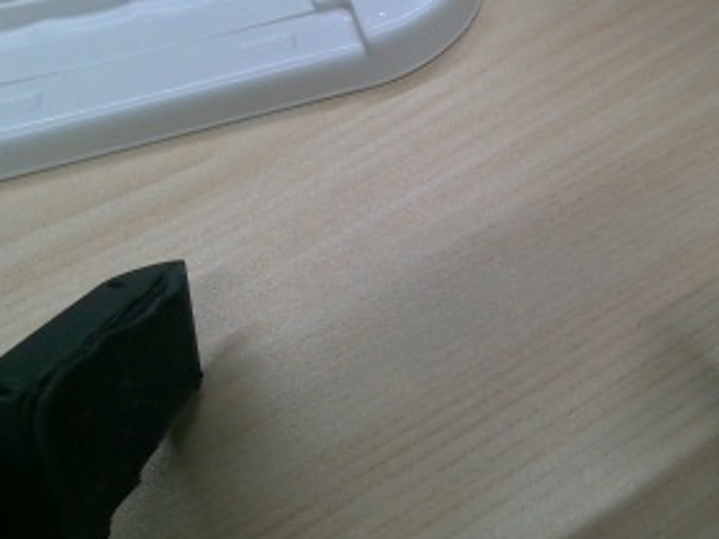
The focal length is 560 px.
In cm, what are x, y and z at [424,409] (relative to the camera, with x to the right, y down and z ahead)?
(1.2, 2.5, 9.8)

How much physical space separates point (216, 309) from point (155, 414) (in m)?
0.03

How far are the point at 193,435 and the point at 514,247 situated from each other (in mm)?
69

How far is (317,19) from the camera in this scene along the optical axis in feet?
0.41

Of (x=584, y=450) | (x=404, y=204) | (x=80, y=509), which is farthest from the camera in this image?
(x=404, y=204)

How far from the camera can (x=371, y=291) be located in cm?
10.8

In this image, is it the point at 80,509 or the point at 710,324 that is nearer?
the point at 80,509

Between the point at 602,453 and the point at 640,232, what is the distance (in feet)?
0.15

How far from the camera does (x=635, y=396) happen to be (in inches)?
3.75

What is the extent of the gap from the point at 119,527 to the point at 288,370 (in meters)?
0.04

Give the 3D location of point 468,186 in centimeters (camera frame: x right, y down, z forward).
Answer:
(2.3, -1.8, 11.6)

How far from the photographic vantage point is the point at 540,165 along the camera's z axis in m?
0.12

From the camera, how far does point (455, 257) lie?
109 mm

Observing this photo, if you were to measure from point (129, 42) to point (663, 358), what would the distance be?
13.0 cm

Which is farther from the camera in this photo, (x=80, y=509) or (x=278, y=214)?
(x=278, y=214)

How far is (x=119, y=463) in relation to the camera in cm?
7.1

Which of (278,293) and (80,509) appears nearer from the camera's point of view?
(80,509)

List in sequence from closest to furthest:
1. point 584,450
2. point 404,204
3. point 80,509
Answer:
point 80,509 < point 584,450 < point 404,204

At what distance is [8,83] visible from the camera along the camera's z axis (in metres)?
0.12

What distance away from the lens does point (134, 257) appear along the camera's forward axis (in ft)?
0.38

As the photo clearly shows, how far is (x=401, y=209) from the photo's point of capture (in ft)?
0.38

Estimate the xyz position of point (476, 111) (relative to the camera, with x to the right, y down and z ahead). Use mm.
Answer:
(27, -36, 124)

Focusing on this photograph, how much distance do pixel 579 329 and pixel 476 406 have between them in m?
0.02
